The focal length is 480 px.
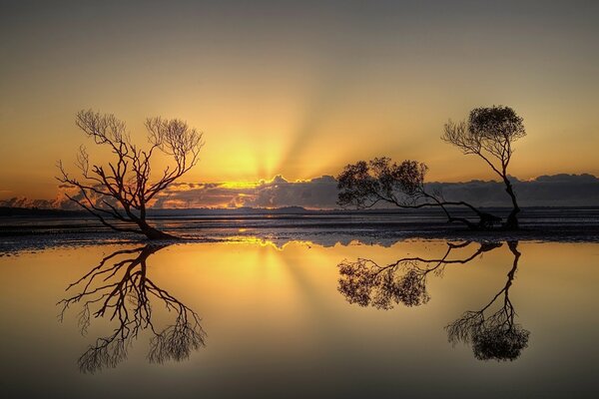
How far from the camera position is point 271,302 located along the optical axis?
17.5m

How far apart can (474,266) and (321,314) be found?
14.0 m

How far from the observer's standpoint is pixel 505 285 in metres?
20.0

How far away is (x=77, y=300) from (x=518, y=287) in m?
17.7

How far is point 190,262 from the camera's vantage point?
30.4 metres

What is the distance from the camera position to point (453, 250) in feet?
118

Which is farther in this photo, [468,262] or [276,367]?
[468,262]

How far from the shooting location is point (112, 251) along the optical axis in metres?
39.2

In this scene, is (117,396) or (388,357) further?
(388,357)

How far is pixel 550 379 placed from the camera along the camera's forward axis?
9258 millimetres

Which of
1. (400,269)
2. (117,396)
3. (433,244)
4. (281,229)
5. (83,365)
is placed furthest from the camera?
(281,229)

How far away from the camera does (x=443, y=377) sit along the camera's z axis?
9.39 metres

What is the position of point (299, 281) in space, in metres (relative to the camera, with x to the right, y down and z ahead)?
(0.02, 3.79, 22.11)

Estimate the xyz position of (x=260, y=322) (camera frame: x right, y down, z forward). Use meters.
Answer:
(-1.17, 3.66, 14.27)

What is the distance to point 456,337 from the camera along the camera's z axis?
12352mm

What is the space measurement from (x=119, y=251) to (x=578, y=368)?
116ft

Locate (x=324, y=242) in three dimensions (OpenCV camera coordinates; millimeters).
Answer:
(2383, 4065, 44969)

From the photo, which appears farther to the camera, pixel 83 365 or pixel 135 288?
pixel 135 288

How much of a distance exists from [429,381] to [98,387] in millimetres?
6365

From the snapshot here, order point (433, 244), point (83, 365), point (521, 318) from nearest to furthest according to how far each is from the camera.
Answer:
point (83, 365) < point (521, 318) < point (433, 244)

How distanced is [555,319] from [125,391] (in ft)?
39.9

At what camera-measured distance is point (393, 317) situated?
1481cm

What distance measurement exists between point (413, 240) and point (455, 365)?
36.9m
